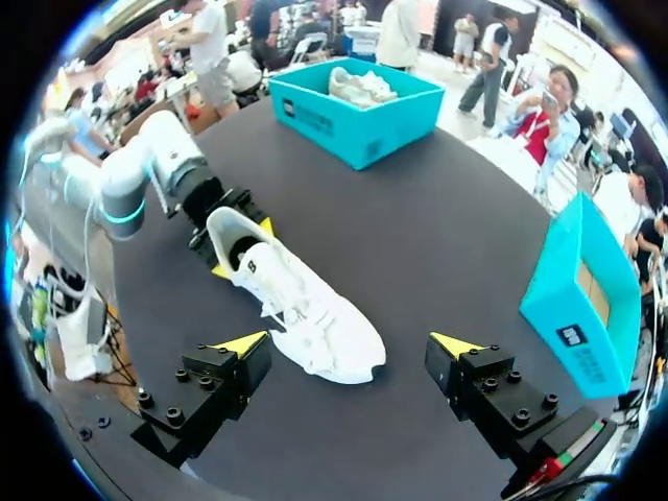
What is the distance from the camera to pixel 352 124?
345mm

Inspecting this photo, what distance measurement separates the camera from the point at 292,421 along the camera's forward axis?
0.24 m

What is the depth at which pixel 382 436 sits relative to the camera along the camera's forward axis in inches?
8.88

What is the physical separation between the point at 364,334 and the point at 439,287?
15.2cm

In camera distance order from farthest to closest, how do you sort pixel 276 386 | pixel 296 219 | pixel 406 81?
pixel 406 81
pixel 296 219
pixel 276 386

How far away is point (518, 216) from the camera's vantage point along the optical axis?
0.38 metres

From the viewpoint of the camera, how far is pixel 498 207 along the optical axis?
1.290 ft

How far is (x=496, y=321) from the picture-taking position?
29.0 centimetres

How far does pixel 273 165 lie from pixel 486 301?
1.653 ft

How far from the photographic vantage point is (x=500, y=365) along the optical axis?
0.06 metres

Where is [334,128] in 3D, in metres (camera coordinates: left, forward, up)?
(0.030, 0.386, 0.255)

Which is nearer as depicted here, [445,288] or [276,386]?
[276,386]

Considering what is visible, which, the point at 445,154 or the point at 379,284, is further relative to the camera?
the point at 445,154

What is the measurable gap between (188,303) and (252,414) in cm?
21.9

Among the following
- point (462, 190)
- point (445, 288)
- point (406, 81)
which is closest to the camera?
point (445, 288)

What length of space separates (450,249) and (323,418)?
33.0cm

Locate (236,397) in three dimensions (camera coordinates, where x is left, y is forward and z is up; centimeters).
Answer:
(4.4, 6.4, -5.5)

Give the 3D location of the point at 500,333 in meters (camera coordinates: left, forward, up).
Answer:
(-0.247, 0.281, -0.125)

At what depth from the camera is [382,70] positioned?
0.47 m

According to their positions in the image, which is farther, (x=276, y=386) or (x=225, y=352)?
(x=276, y=386)

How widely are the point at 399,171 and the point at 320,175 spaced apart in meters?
0.16

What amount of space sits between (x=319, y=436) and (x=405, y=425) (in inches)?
4.71

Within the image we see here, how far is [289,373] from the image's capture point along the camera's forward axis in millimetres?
268
